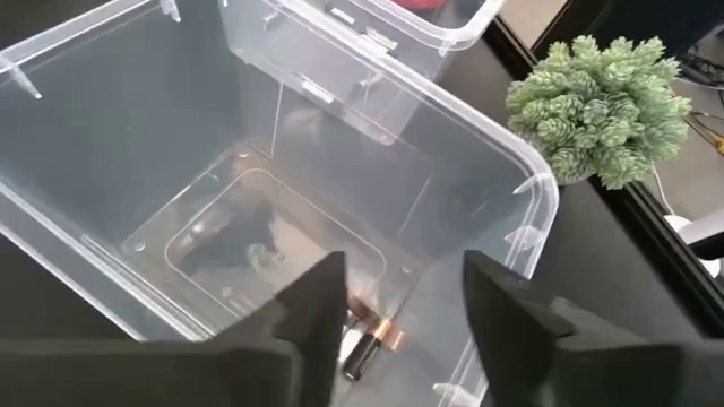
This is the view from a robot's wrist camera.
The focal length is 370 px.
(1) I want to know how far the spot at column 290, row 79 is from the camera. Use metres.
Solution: about 0.265 m
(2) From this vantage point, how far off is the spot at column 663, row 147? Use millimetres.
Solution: about 304 mm
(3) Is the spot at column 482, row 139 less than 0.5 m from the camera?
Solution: yes
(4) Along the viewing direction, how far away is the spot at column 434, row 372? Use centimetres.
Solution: about 18.8 cm
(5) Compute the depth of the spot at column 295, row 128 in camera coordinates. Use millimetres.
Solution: about 300 mm
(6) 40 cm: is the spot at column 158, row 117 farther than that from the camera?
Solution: no
